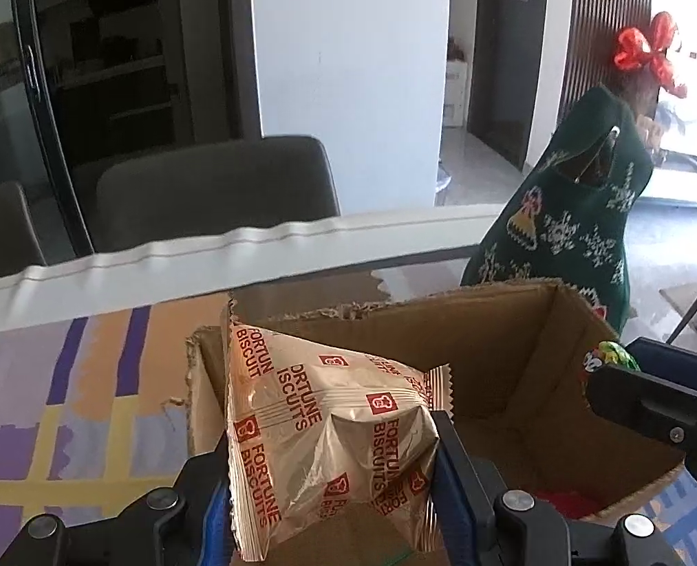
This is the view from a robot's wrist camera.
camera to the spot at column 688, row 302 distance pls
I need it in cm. 159
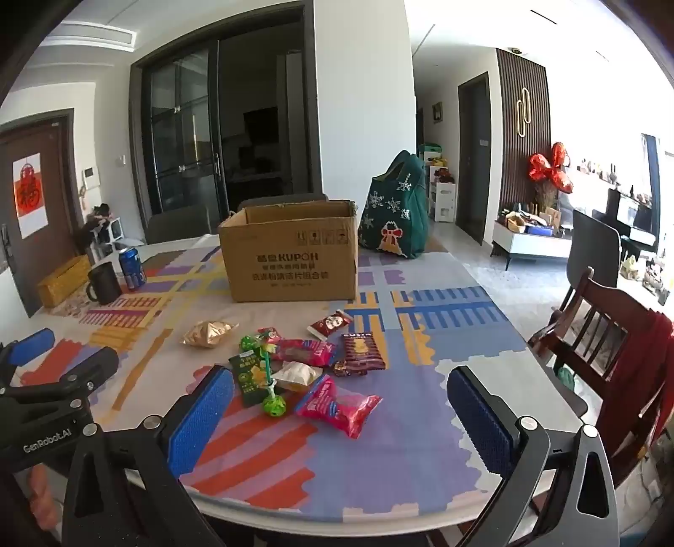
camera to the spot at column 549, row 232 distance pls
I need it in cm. 188
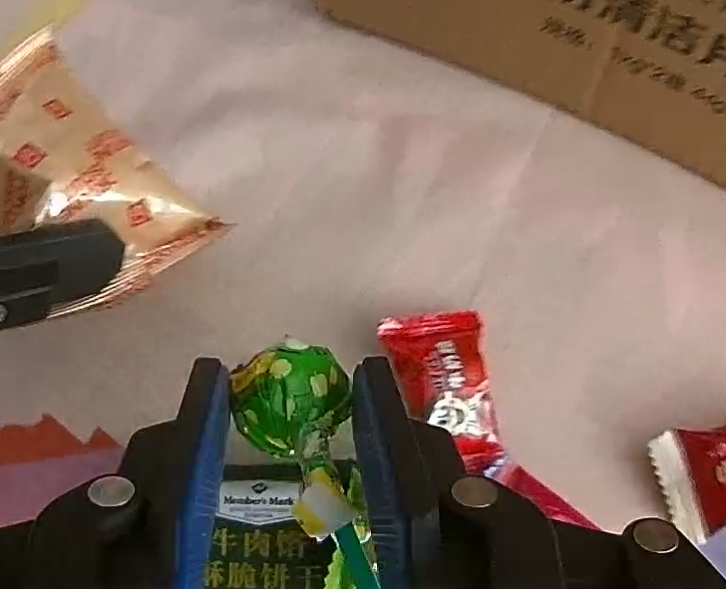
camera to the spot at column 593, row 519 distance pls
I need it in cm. 14
